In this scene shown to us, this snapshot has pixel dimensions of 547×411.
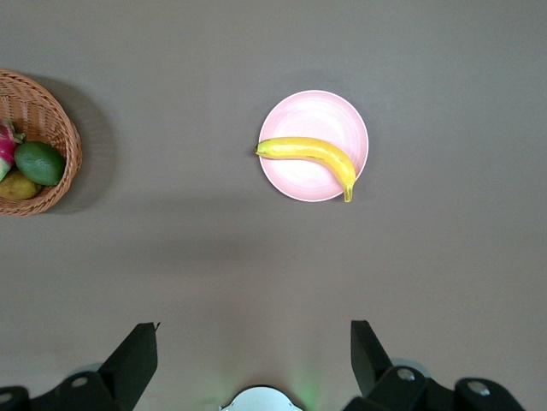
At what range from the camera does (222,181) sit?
0.63m

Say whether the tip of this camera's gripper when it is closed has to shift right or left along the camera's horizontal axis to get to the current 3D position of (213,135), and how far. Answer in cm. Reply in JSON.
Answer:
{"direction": "left", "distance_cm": 10.5}

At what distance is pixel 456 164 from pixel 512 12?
0.895 feet

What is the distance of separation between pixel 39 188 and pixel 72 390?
614 millimetres

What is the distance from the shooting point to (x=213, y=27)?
581 mm

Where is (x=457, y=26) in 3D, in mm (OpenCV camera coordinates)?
(321, -319, 578)

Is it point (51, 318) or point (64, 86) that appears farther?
point (51, 318)

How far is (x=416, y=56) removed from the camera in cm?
58.8

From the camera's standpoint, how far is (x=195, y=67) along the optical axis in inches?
23.37

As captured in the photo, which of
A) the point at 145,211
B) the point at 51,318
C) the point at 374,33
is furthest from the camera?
the point at 51,318

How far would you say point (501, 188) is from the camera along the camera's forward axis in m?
0.63

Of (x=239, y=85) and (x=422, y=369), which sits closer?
(x=239, y=85)

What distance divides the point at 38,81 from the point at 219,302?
53.7 cm

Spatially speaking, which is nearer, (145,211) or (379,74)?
(379,74)

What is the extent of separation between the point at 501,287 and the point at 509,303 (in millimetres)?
42

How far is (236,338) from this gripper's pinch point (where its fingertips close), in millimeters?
578

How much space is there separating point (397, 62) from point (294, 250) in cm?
39.6

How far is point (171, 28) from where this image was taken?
58.2 centimetres

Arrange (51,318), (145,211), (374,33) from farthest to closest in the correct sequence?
(51,318), (145,211), (374,33)

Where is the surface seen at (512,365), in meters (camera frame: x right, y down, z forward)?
(0.508, 0.339, 0.703)

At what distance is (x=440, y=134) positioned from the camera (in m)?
0.61

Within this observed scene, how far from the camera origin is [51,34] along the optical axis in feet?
1.92

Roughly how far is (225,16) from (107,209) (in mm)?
421

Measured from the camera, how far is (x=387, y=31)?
1.904 feet

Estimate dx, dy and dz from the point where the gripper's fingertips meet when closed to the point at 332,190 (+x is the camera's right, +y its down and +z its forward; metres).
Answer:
(0.118, -0.090, 0.453)

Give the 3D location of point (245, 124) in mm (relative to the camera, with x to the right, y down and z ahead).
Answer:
(-55, -152, 613)

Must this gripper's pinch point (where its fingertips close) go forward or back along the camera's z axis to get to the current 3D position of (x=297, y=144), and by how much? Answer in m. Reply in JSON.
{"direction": "forward", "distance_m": 0.412}
